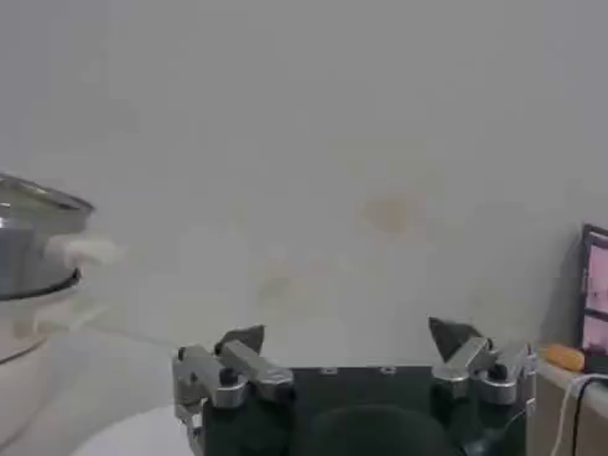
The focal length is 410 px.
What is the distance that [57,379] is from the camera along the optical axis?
1.734ft

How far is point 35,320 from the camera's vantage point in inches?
13.90

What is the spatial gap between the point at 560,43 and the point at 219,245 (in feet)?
2.378

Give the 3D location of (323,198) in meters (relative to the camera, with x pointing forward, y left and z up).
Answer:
(0.731, -0.036, 0.051)

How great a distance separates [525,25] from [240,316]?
740 millimetres

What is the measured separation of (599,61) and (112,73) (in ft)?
2.885

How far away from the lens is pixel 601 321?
687 millimetres

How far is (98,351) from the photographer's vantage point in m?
0.635

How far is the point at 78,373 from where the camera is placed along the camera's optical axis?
558 millimetres

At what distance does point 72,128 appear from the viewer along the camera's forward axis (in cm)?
71.5

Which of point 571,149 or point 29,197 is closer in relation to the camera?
point 29,197

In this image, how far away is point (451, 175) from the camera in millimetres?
736

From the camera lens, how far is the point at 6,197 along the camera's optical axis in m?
0.493

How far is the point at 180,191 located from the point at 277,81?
25.4cm

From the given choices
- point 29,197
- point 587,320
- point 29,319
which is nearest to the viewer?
point 29,319

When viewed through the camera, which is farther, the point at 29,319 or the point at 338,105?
the point at 338,105

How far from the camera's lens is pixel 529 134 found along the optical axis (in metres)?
0.737

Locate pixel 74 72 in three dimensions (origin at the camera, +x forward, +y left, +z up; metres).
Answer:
(0.709, 0.380, 0.258)

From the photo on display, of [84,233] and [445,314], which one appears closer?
[84,233]

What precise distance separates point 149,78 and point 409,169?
47.4 centimetres

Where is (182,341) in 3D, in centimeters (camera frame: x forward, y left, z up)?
(73.1, 21.2, -19.9)

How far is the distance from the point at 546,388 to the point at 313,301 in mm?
402

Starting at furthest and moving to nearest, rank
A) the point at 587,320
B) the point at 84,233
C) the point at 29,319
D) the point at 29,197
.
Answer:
the point at 587,320 > the point at 29,197 > the point at 84,233 > the point at 29,319
